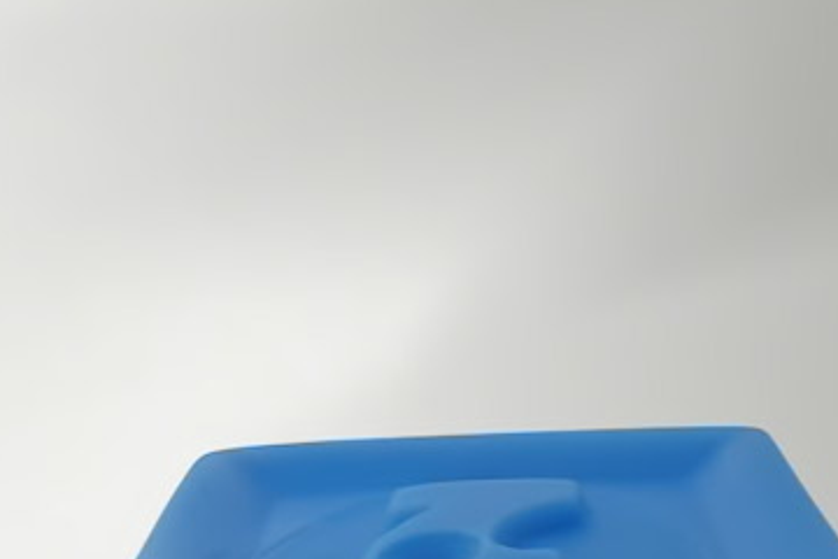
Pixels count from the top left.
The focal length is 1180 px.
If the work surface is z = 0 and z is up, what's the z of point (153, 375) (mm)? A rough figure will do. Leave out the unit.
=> 0
